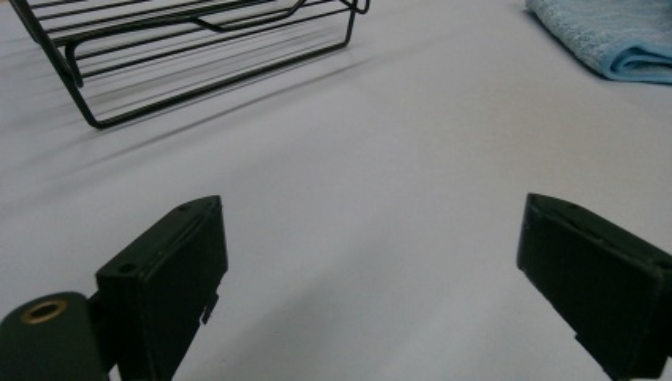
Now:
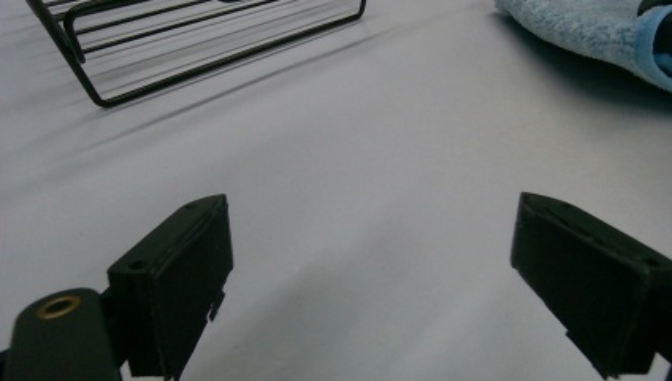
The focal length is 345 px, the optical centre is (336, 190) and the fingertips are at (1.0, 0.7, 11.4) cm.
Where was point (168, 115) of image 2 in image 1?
[161, 136]
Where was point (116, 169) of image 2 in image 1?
[109, 187]
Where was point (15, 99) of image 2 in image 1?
[10, 119]
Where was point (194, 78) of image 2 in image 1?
[186, 101]
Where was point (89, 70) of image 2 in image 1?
[85, 93]
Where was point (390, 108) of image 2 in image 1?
[375, 131]
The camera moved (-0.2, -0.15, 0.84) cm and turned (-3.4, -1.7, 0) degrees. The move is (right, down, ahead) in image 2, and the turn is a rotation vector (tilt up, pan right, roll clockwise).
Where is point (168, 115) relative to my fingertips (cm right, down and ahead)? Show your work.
Match in image 1: (161, 136)
Lens distortion: small
Corrected for the turn = (161, 136) rotated by (3.4, 1.7, 0) degrees = (172, 116)
Disparity in x = 172 - 168 = 4 px, too small to triangulate
Depth by eye ≈ 19.2 cm
Right of the camera = (x - centre x) × depth / focal length = (168 - 336) × 19.2 / 345 = -9.3 cm
Down from the camera = (y - centre y) × depth / focal length = (115 - 190) × 19.2 / 345 = -4.2 cm
Offset = (right, down, depth) - fingertips = (-9.3, -4.2, 19.2) - (1.0, 0.7, 11.4) = (-10.3, -4.9, 7.8) cm
Is that point where the fingertips would close? no
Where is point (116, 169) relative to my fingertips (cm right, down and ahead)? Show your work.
Match in image 1: (109, 187)
Lens distortion: small
Corrected for the turn = (109, 187) rotated by (3.4, 1.7, 0) degrees = (123, 167)
Disparity in x = 123 - 116 = 7 px, too small to triangulate
Depth by eye ≈ 16.8 cm
Right of the camera = (x - centre x) × depth / focal length = (116 - 336) × 16.8 / 345 = -10.7 cm
Down from the camera = (y - centre y) × depth / focal length = (169 - 190) × 16.8 / 345 = -1.0 cm
Offset = (right, down, depth) - fingertips = (-10.7, -1.0, 16.8) - (1.0, 0.7, 11.4) = (-11.7, -1.7, 5.4) cm
Is that point where the fingertips would close? no
